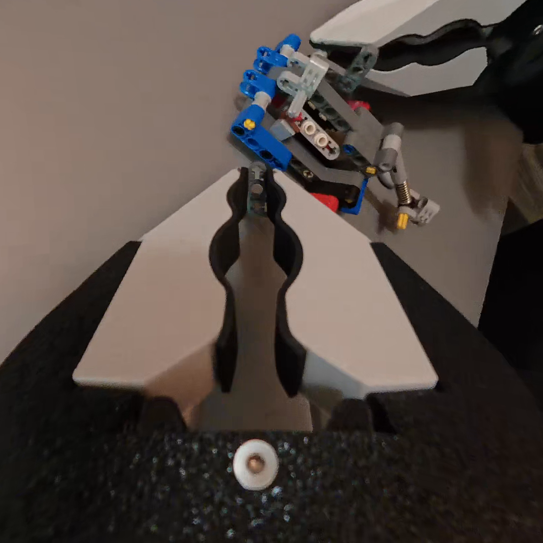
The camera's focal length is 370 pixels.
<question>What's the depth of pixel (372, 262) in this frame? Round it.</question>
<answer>About 0.09 metres.</answer>
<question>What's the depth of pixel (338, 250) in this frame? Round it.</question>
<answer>About 0.10 metres.</answer>
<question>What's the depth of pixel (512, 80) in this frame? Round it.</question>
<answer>About 0.19 metres.</answer>
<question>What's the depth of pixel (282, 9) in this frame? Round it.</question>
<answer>About 0.18 metres.</answer>
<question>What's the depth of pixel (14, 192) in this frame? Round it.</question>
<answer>About 0.11 metres.</answer>
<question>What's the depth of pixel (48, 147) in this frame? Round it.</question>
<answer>About 0.12 metres.</answer>
